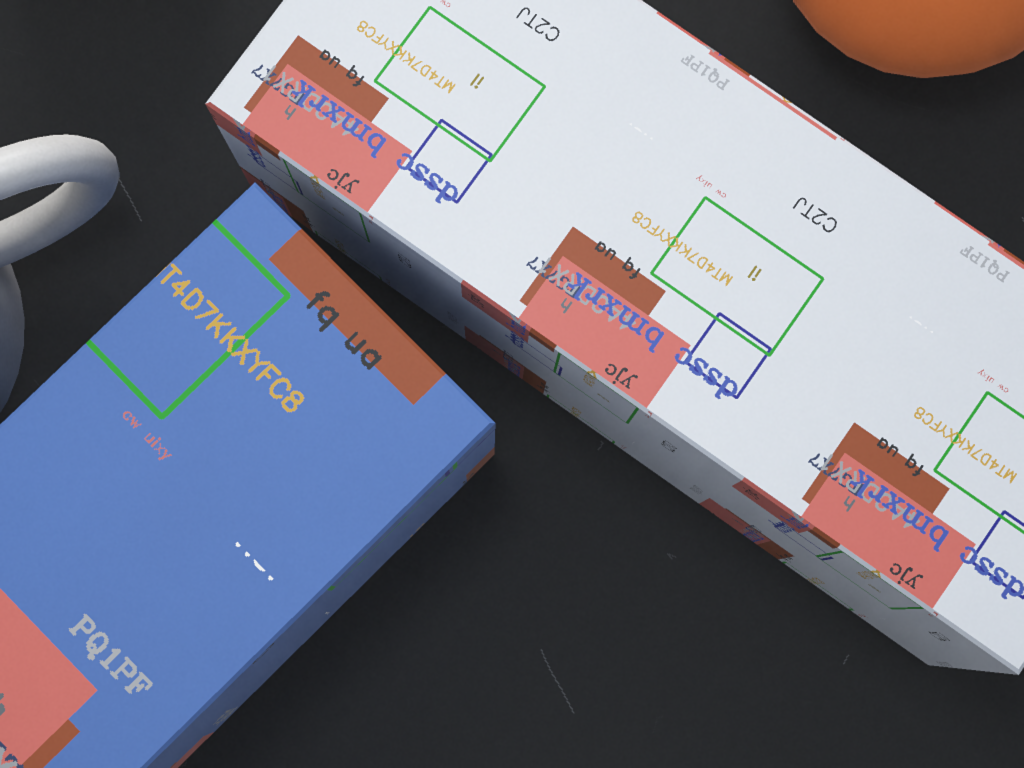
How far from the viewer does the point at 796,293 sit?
36.1 centimetres

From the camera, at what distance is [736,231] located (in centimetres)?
36.2

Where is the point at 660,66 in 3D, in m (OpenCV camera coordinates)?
(0.030, -0.064, 0.366)

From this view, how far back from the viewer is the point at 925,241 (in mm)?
362

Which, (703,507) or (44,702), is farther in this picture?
(703,507)

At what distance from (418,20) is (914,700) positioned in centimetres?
19.6

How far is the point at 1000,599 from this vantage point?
1.160ft

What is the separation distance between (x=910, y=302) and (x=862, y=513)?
43 mm

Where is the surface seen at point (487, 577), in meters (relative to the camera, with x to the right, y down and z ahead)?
(-0.006, 0.046, 0.427)

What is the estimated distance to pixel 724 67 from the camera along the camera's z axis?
367 mm

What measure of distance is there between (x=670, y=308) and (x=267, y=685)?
139 mm

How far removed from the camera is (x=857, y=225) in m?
0.363

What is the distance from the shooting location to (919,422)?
14.08 inches

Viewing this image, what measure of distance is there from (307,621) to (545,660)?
69 millimetres

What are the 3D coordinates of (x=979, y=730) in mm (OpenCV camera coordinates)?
(110, 81, 424)

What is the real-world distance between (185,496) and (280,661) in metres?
0.068

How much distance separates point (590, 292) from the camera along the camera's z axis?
36.0cm

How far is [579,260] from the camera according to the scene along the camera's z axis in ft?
1.185

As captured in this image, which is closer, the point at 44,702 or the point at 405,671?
the point at 44,702

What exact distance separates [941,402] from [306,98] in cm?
14.1

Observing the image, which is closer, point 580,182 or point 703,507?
point 580,182
